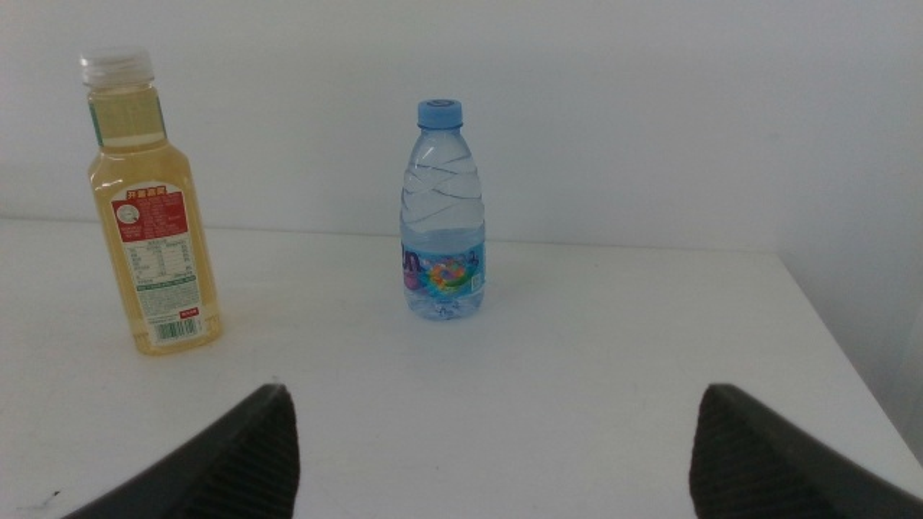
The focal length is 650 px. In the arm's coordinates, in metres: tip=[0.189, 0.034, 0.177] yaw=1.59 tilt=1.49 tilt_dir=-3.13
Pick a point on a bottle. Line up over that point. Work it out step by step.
Bottle: pixel (139, 170)
Going straight down, the gripper lands: below the image
Error right in the image ≈ -0.206 m
Error up in the image ≈ 0.298 m
Image right, in the arm's axes = (cos(yaw), sin(yaw)) = (cos(1.59), sin(1.59)) = (-0.019, 1.000)
Image up, in the arm's axes = (-sin(yaw), cos(yaw)) = (-1.000, -0.019)
Move = error right × image right + error up × image up = -0.206 × (-0.019, 1.000) + 0.298 × (-1.000, -0.019) = (-0.294, -0.212) m
Goal = tip + move = (0.189, 0.034) + (-0.294, -0.212) = (-0.105, -0.178) m
Length of the move = √((-0.294)² + (-0.212)²) = 0.362 m
Already lined up (within 0.02 m)? 0.362 ≥ 0.02, so no
